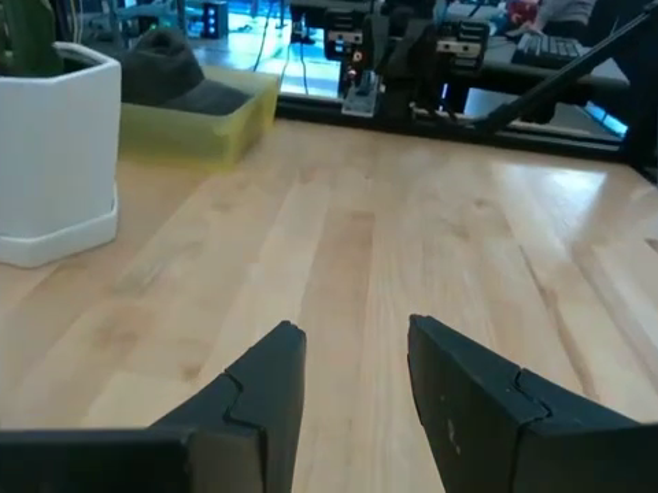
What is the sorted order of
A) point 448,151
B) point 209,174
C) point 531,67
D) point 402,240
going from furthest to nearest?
point 531,67
point 448,151
point 209,174
point 402,240

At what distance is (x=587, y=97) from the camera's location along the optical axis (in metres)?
0.78

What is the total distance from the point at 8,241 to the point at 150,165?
21.0 cm

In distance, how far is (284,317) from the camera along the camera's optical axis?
31.4cm

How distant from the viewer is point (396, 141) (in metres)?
0.67

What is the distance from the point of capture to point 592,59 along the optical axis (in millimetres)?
629

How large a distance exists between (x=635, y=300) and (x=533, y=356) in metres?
0.14

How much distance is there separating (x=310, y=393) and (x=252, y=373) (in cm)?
19.8

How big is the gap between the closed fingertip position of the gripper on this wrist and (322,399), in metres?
0.16

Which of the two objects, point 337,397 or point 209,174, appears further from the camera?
point 209,174

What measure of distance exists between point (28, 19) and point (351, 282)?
0.29m

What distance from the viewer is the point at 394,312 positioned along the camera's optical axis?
0.33 meters

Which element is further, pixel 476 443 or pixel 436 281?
pixel 436 281

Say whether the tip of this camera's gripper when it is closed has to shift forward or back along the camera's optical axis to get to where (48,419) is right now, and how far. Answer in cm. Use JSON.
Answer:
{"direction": "forward", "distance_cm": 11.6}

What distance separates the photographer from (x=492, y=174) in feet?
1.95

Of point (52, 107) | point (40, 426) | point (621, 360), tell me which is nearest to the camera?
point (40, 426)

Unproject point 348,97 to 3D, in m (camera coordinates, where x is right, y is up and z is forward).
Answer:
(0.032, 0.248, 0.745)

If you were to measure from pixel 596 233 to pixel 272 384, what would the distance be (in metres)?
0.51

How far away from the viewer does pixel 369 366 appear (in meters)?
0.28

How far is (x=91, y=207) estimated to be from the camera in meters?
0.34

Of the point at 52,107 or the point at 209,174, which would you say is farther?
the point at 209,174

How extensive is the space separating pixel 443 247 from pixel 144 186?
31.0 cm

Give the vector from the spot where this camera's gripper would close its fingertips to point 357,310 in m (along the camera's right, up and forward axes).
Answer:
(0.015, -0.027, 0.219)

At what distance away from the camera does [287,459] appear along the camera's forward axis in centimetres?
7.8

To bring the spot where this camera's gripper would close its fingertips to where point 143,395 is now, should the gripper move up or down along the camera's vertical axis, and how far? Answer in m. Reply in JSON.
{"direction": "down", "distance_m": 0.064}

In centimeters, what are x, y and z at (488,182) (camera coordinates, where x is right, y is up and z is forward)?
(20.0, 8.0, 56.6)

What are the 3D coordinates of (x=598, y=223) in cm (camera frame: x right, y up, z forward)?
(29.7, 2.5, 50.0)
